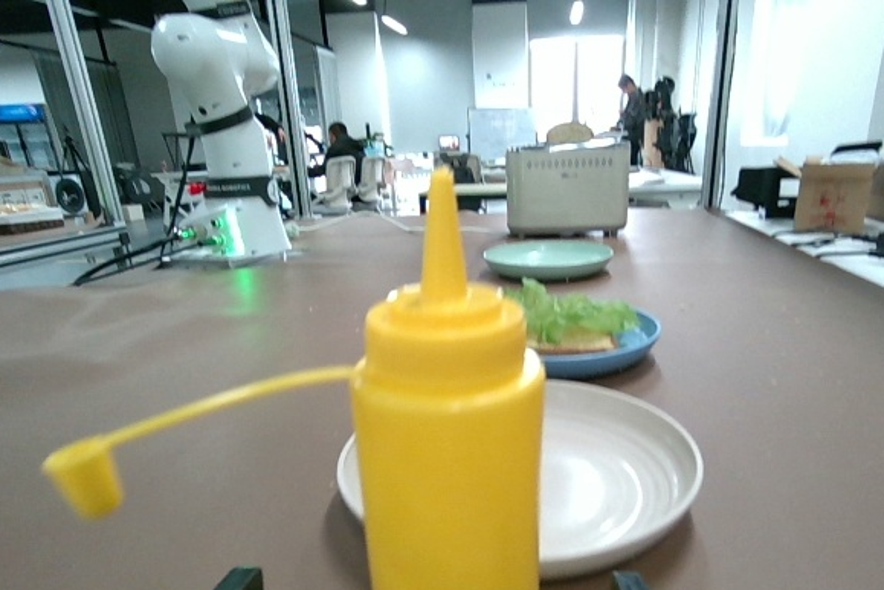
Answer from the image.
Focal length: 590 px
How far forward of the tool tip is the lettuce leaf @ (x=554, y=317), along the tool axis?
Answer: The gripper's remaining advance to be level with the lettuce leaf @ (x=554, y=317) is 0.383 meters.
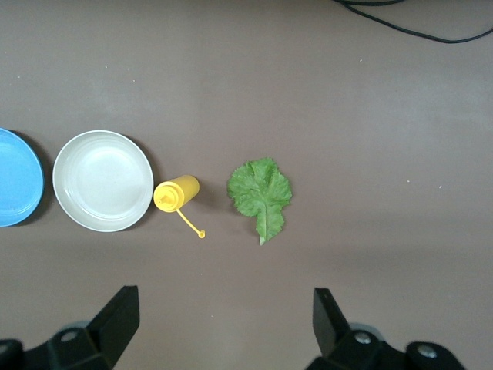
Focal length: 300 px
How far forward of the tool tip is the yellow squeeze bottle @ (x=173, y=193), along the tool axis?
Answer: The gripper's remaining advance to be level with the yellow squeeze bottle @ (x=173, y=193) is 0.285 meters.
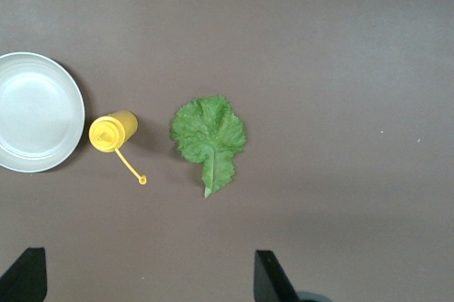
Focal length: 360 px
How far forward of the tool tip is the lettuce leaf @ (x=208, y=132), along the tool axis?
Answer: The gripper's remaining advance to be level with the lettuce leaf @ (x=208, y=132) is 0.426 meters.
